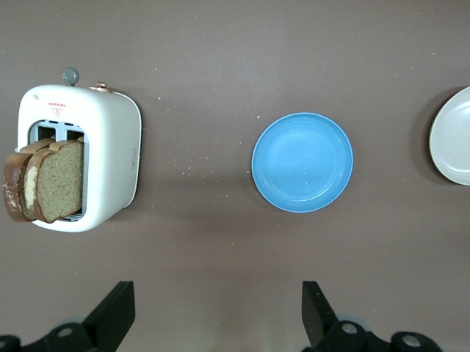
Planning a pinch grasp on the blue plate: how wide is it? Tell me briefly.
Probably around 19.9 centimeters.
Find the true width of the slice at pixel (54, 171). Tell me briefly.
Close to 8.2 centimeters.
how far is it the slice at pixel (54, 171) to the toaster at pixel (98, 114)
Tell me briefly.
Just about 10.0 centimeters.
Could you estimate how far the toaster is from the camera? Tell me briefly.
It's roughly 40.6 centimeters from the lens.
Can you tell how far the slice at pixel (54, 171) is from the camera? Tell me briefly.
Roughly 37.8 centimeters from the viewpoint.
